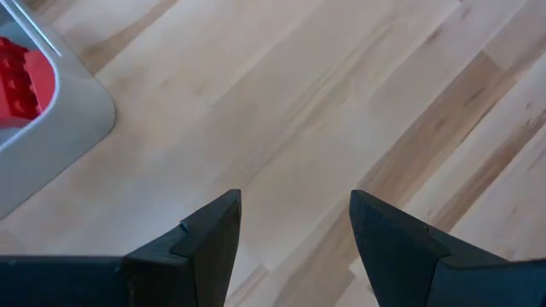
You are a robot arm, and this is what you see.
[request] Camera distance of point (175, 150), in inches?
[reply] 9.2 inches
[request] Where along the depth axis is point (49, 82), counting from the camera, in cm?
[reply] 19.5 centimetres
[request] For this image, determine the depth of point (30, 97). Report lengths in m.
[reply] 0.208 metres
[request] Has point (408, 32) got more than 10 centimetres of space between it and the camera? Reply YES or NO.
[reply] YES
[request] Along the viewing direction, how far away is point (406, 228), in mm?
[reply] 74 millimetres
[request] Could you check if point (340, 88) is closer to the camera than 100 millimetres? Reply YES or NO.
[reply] NO
